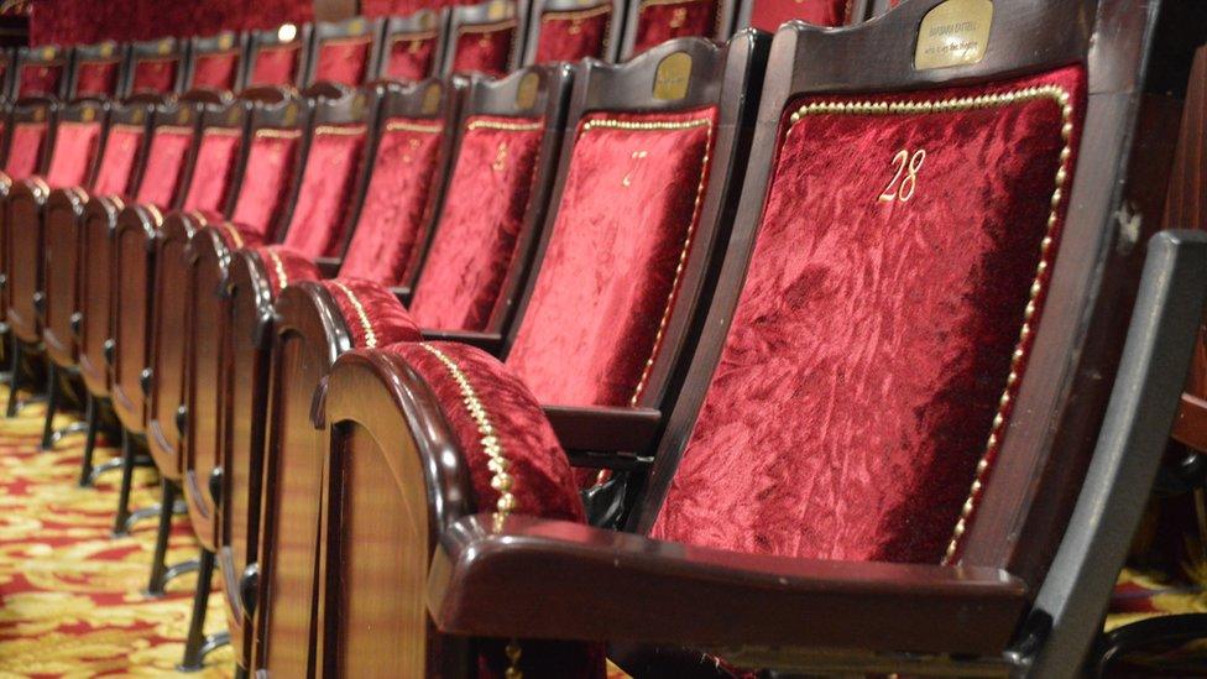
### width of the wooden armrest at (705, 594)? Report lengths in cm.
6.1 cm.

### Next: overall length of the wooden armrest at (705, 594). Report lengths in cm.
38.0 cm.

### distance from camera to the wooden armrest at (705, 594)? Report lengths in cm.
126.2 cm.

